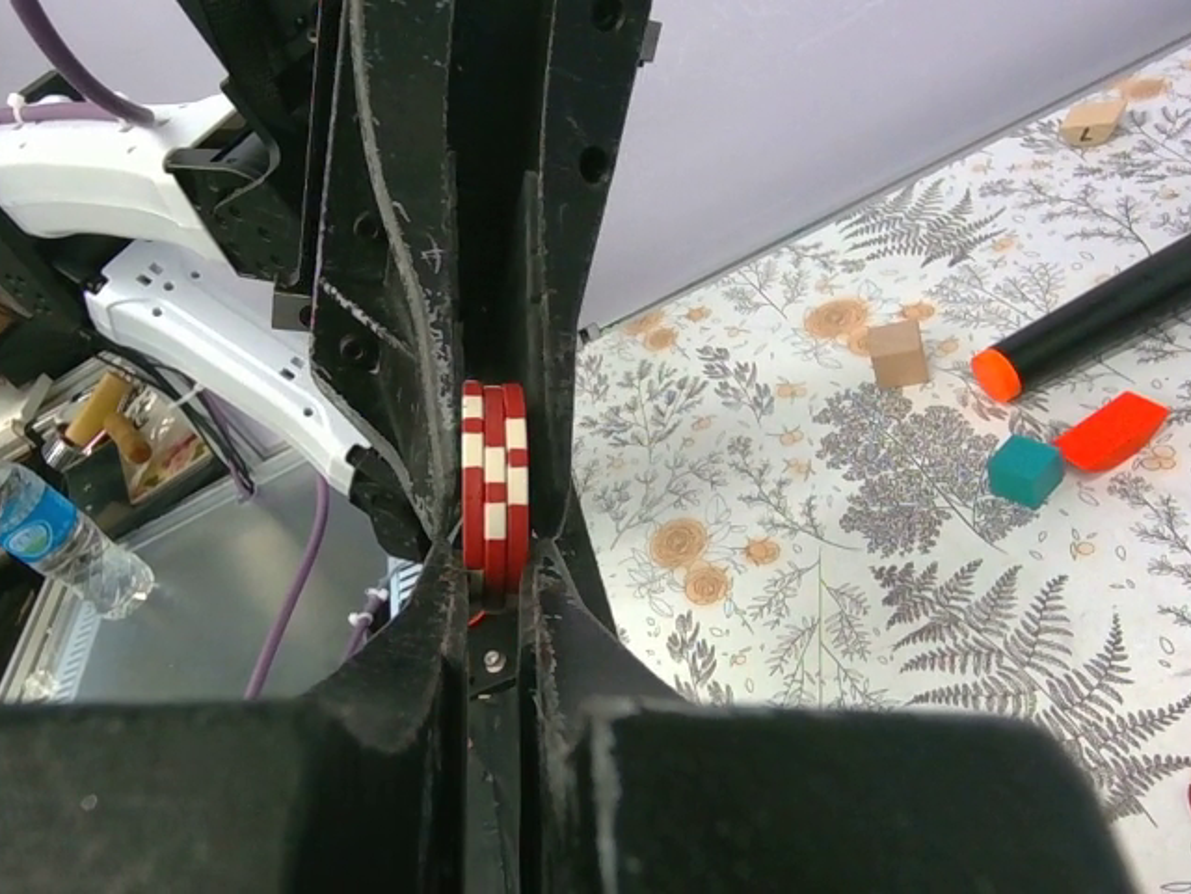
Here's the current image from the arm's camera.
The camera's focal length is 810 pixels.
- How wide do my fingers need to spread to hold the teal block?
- 3.6 centimeters
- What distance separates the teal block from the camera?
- 41.8 centimeters
